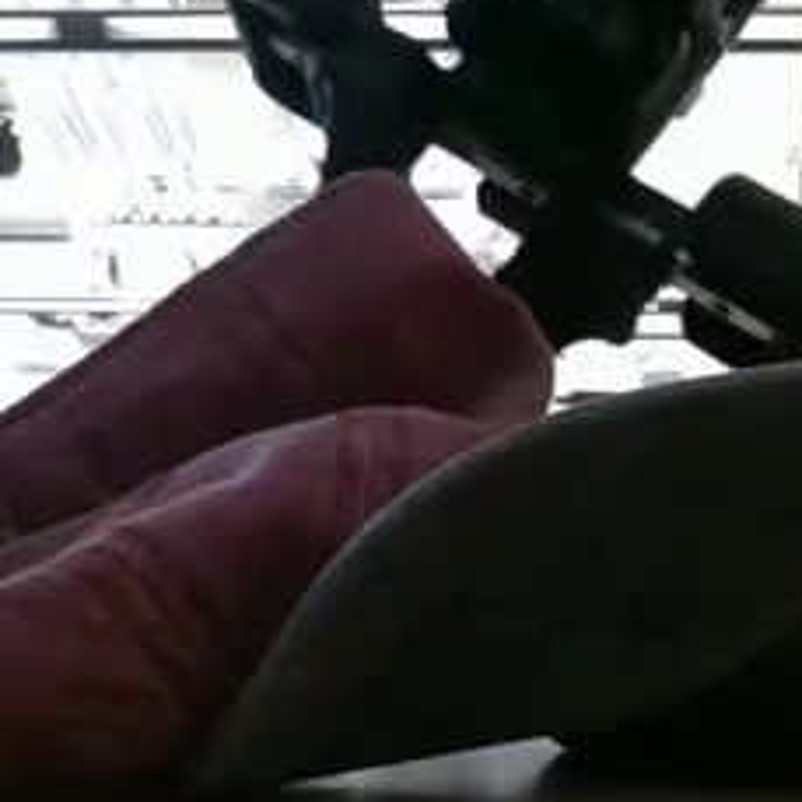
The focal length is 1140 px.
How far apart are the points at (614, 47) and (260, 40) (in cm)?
12.2
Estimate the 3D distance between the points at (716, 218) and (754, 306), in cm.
3.1
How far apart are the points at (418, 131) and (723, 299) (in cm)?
9.5
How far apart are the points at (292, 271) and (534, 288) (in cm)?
6.4
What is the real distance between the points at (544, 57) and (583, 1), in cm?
5.0
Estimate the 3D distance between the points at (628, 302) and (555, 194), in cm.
3.6
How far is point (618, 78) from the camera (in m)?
0.279
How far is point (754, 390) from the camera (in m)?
0.306
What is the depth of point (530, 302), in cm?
28.4
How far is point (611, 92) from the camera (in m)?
0.278
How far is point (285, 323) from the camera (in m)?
0.301
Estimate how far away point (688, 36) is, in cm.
24.5
